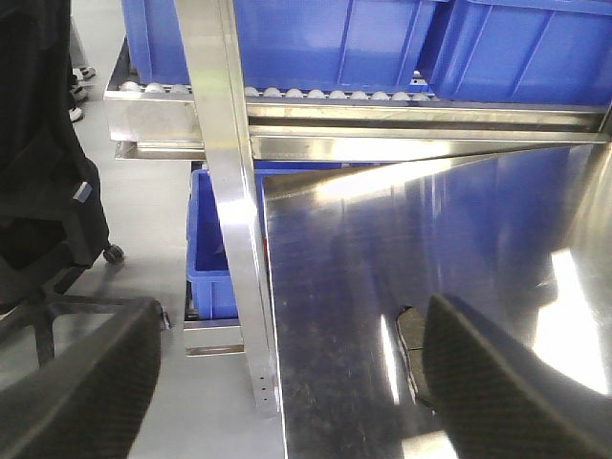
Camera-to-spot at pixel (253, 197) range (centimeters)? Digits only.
70.5

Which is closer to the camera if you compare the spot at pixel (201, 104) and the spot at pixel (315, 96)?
spot at pixel (201, 104)

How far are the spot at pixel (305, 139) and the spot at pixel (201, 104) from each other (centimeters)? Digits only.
15.7

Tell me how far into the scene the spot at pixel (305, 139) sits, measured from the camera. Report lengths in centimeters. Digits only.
67.2

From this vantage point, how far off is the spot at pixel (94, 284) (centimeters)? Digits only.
149.1

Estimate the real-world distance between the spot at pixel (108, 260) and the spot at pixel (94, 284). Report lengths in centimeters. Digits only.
9.1

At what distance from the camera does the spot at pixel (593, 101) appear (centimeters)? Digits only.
79.6

